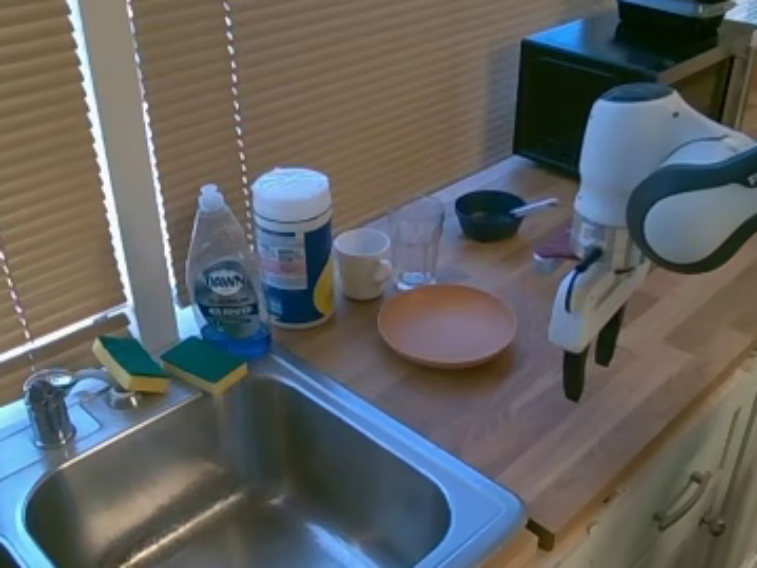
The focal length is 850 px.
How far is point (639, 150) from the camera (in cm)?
80.8
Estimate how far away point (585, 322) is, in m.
0.859
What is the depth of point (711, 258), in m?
0.726
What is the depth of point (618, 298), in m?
0.933
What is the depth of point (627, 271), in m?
0.891
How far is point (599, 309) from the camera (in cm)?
88.8
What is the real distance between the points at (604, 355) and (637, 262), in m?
0.181
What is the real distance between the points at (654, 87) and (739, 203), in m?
0.173
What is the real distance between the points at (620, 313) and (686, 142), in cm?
25.0
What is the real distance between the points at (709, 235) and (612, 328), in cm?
29.5
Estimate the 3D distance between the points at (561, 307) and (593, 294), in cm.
3.4
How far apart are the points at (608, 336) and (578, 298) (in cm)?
18.0
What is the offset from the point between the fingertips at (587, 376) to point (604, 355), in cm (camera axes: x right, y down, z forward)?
2.6, -2.3, 2.3
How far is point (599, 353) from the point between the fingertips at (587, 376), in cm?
4.2
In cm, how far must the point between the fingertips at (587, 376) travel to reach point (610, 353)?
4.4
